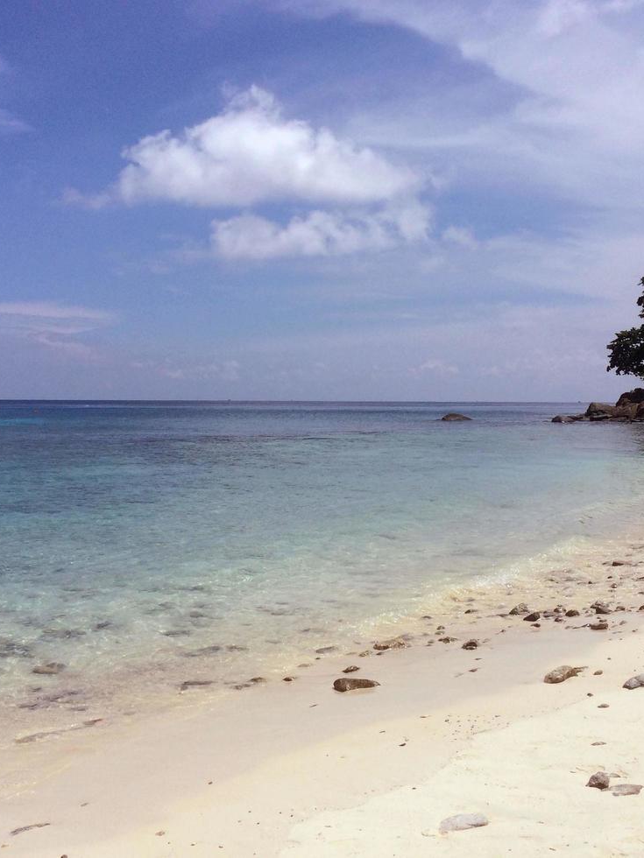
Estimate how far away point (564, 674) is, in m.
5.973
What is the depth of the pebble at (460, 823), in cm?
349.0
